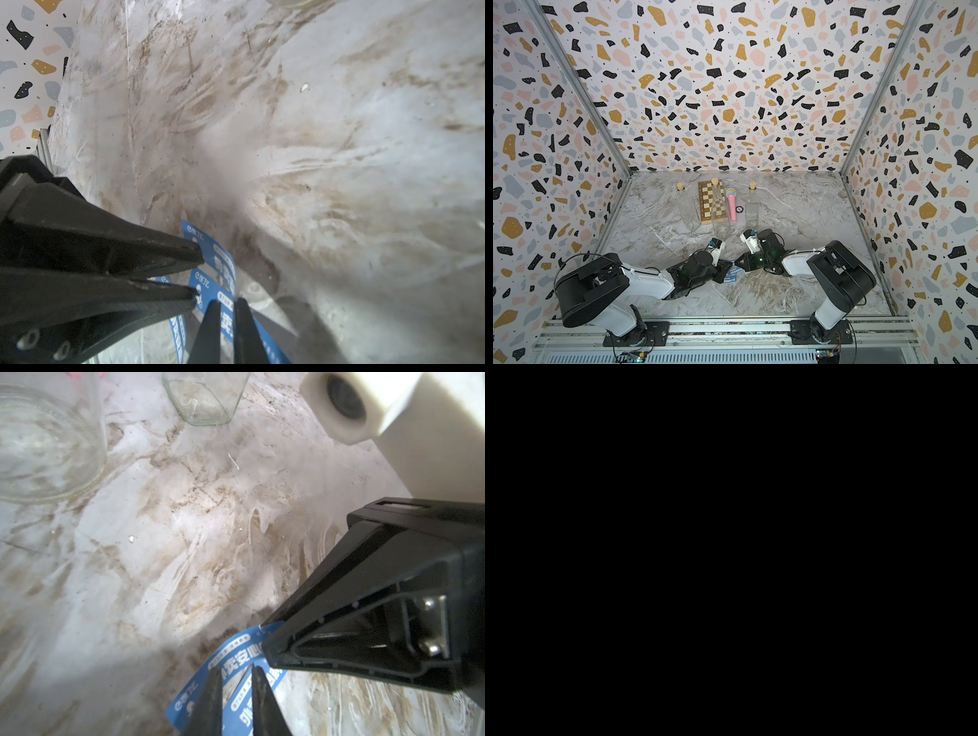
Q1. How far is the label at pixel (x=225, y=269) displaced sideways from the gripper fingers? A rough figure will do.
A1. Left 2 mm.

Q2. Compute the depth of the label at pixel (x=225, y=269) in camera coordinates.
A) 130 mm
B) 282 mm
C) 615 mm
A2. A) 130 mm

